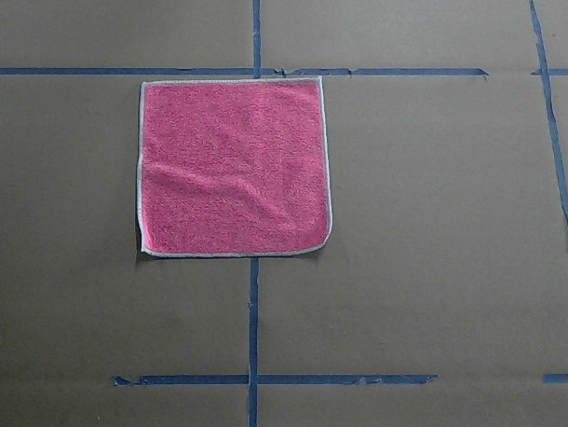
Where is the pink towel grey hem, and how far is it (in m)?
(227, 168), 0.846 m
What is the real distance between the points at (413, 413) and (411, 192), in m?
0.264
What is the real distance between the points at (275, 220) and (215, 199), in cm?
8.1
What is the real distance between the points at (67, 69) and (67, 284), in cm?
29.6
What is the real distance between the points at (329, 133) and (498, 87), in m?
0.245
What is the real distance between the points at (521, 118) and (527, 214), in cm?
13.4
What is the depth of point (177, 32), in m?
0.922
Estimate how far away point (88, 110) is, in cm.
88.1
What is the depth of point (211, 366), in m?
0.759
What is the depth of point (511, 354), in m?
0.770
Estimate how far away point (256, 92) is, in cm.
88.2
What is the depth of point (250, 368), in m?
0.760
